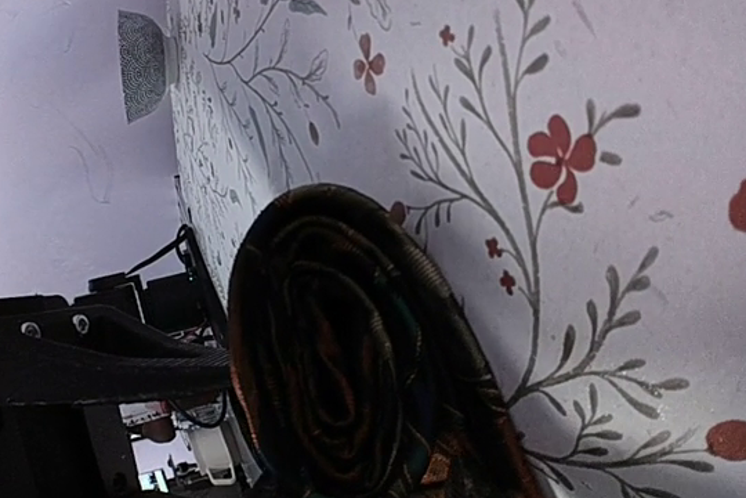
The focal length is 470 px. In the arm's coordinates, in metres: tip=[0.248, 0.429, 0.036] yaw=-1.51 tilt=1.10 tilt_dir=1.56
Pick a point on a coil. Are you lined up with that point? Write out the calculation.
Coil: pixel (336, 357)
Where the gripper would land, going straight down: (371, 471)
Error right in the image ≈ -0.018 m
Error up in the image ≈ 0.020 m
Image right, in the arm's axes = (cos(yaw), sin(yaw)) = (cos(-1.51), sin(-1.51)) = (0.061, -0.998)
Image up, in the arm's axes = (-sin(yaw), cos(yaw)) = (0.998, 0.061)
Move = error right × image right + error up × image up = -0.018 × (0.061, -0.998) + 0.020 × (0.998, 0.061) = (0.019, 0.019) m
New position = tip + move = (0.248, 0.429) + (0.019, 0.019) = (0.267, 0.448) m
Length of the move = √(0.019² + 0.019²) = 0.027 m
Lined up (within 0.02 m)? 0.027 ≥ 0.02, so no
